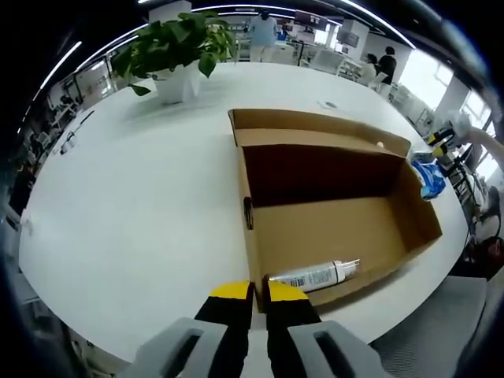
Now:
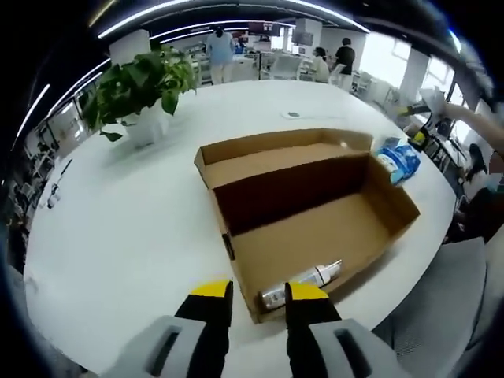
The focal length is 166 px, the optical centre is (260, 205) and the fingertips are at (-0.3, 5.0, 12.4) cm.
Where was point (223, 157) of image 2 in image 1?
[254, 125]
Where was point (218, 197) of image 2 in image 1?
[246, 157]
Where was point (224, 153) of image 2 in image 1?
[257, 120]
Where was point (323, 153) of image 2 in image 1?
[360, 146]
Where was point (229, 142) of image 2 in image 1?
[263, 111]
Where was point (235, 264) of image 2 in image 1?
[251, 234]
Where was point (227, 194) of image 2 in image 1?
[257, 157]
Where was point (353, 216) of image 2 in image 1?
[375, 219]
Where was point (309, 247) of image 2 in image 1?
[329, 238]
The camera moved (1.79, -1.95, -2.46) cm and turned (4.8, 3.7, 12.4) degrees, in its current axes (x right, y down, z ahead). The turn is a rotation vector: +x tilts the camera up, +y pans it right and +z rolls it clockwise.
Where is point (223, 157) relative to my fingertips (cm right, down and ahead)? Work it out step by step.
Match in image 1: (254, 125)
Lens distortion: too large to triangulate
Depth by eye: about 32.4 cm
Right of the camera: about -7.5 cm
Down from the camera: about -9.7 cm
Offset = (right, down, depth) - fingertips = (-7.5, -9.7, 32.4) - (-0.3, 5.0, 12.4) = (-7.2, -14.7, 20.0) cm
Between the fingers? no
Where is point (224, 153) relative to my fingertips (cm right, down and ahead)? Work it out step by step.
Match in image 1: (257, 120)
Lens distortion: too large to triangulate
Depth by eye: about 32.1 cm
Right of the camera: about -7.2 cm
Down from the camera: about -10.6 cm
Offset = (right, down, depth) - fingertips = (-7.2, -10.6, 32.1) - (-0.3, 5.0, 12.4) = (-6.9, -15.6, 19.7) cm
Between the fingers? no
